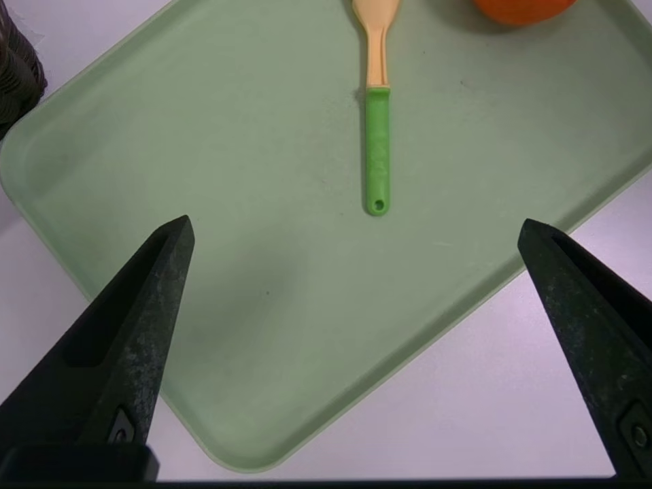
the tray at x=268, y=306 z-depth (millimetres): 277
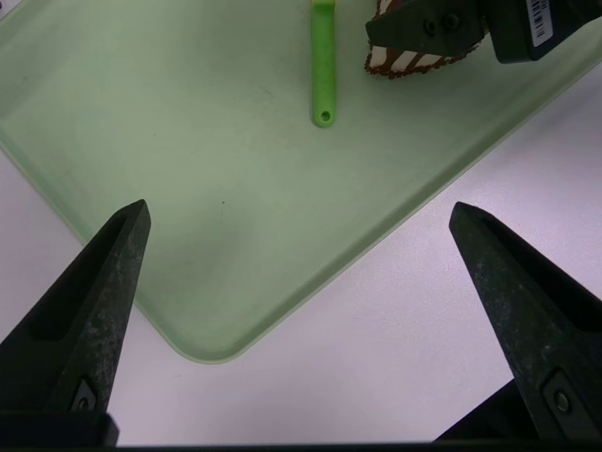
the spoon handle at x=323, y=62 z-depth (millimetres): 263
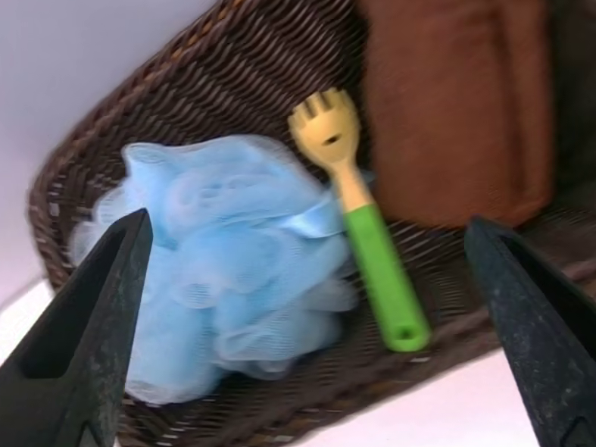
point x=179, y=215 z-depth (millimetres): 222
